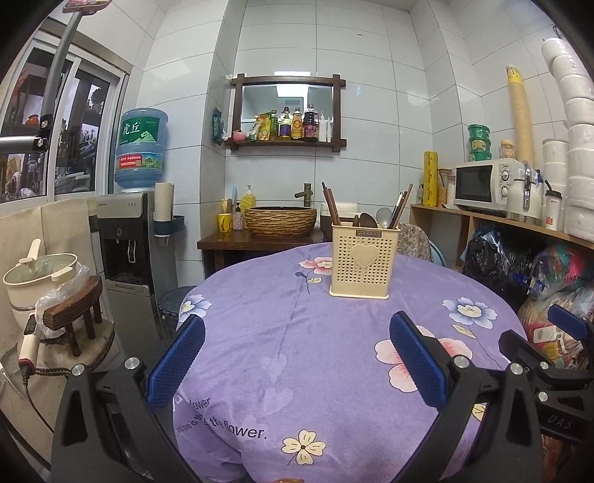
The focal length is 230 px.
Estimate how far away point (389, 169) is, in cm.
139.1
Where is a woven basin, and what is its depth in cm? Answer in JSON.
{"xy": [280, 221], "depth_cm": 103.8}
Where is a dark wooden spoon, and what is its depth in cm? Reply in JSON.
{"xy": [365, 220], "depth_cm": 47.4}
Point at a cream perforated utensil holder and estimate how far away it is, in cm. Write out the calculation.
Pixel: (363, 262)
Edge pixels: (332, 260), (393, 264)
Size in pixels = √((393 - 332)² + (264 - 260)²) = 61 px
True size ≈ 12.8 cm
Depth = focal length · true size / size in pixels = 230 · 12.8 / 61 = 48.3 cm
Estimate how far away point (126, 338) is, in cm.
89.3
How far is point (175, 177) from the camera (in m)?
1.00
